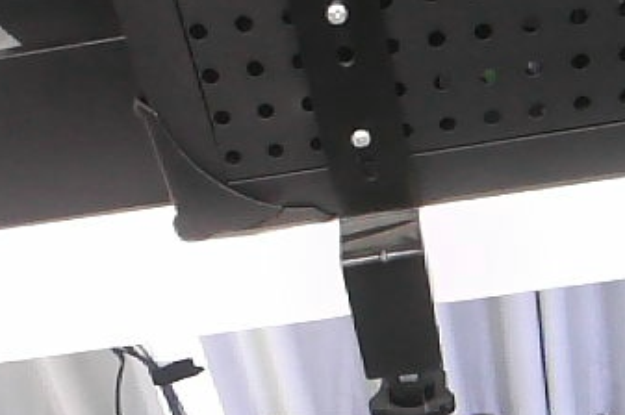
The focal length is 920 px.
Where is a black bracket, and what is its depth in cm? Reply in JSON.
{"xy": [334, 10], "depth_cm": 31.0}
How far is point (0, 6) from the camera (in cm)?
36.0
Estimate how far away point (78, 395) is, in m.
1.315
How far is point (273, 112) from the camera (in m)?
0.338
